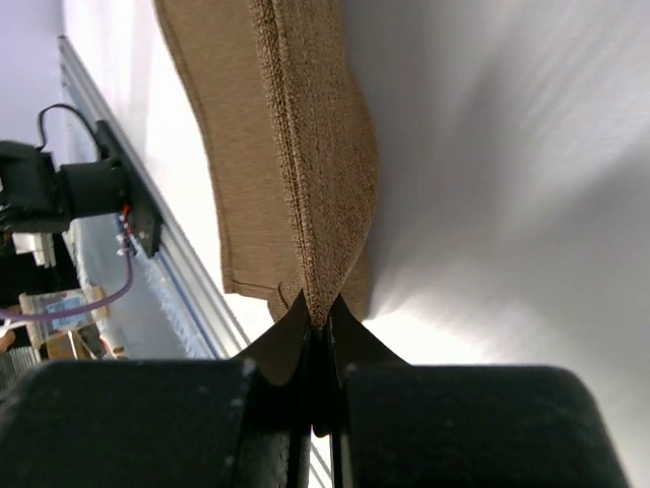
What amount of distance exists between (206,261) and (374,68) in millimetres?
243

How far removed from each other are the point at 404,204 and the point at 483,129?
47 mm

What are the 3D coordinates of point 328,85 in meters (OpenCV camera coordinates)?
(0.001, -0.051, 0.128)

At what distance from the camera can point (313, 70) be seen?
119 mm

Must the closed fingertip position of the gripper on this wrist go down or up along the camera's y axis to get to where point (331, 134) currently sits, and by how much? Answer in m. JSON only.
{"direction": "up", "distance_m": 0.053}

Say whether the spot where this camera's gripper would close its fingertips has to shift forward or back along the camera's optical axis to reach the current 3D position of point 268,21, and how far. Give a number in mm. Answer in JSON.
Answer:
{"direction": "back", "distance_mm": 46}

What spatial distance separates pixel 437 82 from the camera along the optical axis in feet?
0.499

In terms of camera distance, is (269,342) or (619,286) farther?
(619,286)

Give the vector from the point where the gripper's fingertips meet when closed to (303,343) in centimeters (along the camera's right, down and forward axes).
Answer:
(-0.2, 0.4, -6.1)

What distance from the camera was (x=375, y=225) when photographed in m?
0.193

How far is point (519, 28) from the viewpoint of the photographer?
4.99 inches

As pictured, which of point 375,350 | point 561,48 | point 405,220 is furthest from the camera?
point 405,220

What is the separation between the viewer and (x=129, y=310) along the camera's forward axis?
60.5 cm

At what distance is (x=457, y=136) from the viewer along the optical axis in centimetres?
15.1

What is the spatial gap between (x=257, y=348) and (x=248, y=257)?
195mm

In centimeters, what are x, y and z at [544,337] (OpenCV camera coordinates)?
(7.8, 3.4, 14.2)

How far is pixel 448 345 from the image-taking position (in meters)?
0.175

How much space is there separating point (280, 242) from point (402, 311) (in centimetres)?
9.5

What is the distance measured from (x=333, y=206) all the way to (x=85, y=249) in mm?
831

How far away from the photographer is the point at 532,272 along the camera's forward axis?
5.52 inches

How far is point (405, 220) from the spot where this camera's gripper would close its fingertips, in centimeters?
5.6

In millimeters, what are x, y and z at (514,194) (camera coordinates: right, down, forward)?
(66, -17, 139)

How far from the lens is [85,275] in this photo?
2.791ft

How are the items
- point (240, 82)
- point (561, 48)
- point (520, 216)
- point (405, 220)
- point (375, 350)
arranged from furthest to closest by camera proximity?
point (240, 82) > point (405, 220) > point (520, 216) > point (561, 48) > point (375, 350)

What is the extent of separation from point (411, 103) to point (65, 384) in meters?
0.158

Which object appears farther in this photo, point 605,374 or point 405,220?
point 405,220
